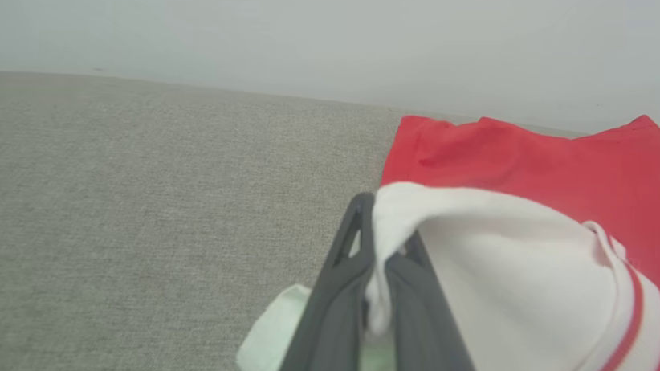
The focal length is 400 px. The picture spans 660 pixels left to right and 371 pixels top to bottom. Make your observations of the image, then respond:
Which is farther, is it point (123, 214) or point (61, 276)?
point (123, 214)

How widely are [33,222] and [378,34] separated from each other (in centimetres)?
43.0

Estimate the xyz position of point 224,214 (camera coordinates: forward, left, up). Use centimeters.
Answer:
(25.2, 6.3, -1.7)

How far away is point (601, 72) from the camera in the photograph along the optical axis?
21.72 inches

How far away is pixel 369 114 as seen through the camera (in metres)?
0.40

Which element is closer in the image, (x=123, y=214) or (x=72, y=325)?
(x=72, y=325)

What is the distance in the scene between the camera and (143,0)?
1.688 feet

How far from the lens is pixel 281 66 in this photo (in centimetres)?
55.9

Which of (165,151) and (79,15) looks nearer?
(165,151)

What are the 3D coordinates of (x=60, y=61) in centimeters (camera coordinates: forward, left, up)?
(56.6, 35.2, 16.4)

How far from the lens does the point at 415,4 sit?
1.652 ft

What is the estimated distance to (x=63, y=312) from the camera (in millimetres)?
196

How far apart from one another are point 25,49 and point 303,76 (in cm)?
35.5

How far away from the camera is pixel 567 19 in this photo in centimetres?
50.6

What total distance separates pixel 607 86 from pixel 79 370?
0.71 metres

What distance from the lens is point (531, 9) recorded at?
500 millimetres

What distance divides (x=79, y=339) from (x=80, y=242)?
2.37 inches
